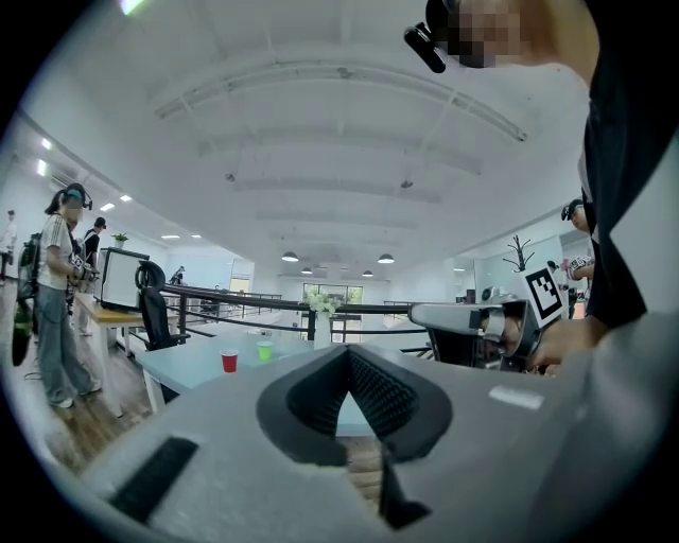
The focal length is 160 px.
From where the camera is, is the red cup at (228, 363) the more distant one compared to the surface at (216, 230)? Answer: No
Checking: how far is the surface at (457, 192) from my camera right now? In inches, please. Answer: Approximately 124.5 inches
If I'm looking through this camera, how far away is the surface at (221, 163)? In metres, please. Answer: Approximately 2.575 metres
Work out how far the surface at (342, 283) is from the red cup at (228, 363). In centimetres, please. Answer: Approximately 632.3 centimetres
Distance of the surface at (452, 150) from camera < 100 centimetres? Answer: No
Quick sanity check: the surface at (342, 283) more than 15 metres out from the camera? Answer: No
